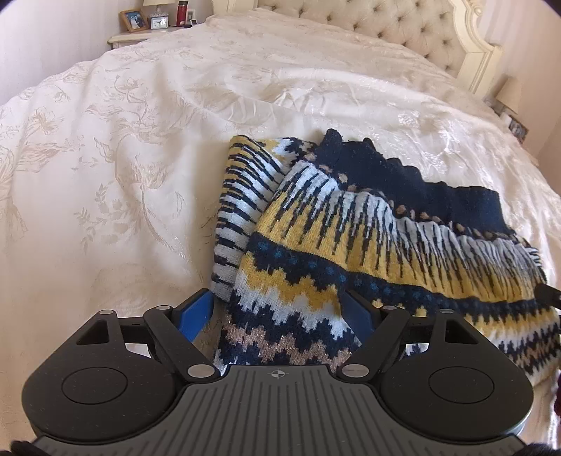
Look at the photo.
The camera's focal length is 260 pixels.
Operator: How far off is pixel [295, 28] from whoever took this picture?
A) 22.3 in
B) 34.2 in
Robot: B
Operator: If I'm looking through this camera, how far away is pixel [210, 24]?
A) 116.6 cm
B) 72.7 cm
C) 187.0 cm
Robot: B
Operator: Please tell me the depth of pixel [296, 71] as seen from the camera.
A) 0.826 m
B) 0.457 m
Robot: B
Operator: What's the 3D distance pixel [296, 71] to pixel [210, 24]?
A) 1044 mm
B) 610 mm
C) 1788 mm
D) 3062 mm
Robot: B
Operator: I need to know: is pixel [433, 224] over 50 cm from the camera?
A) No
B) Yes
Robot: A
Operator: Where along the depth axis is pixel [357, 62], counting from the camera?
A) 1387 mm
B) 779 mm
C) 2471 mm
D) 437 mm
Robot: B
